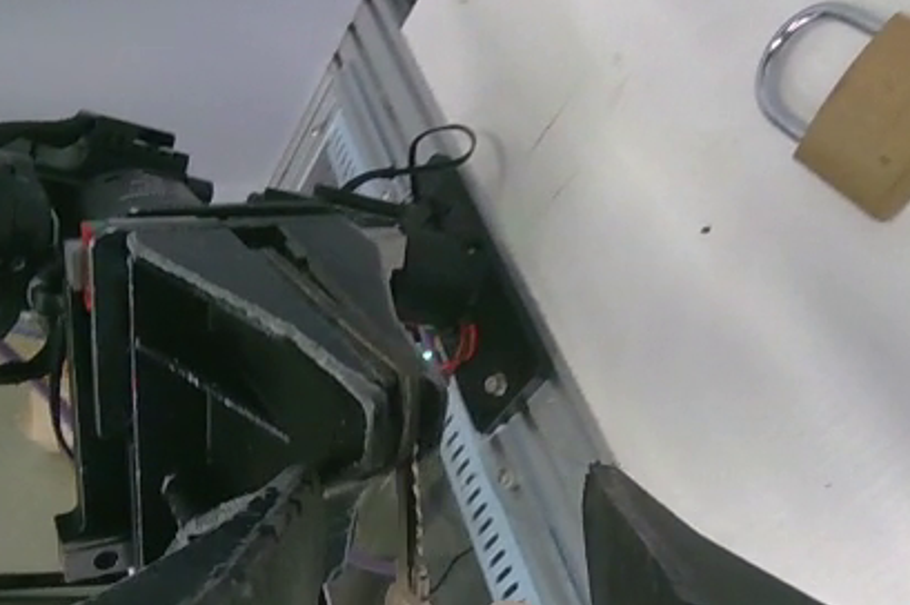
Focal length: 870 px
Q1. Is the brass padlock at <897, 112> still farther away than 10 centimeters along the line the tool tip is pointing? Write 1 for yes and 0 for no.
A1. 1

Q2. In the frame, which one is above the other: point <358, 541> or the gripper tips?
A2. the gripper tips

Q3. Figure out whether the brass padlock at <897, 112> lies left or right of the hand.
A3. right

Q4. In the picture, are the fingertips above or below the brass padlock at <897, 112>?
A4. below

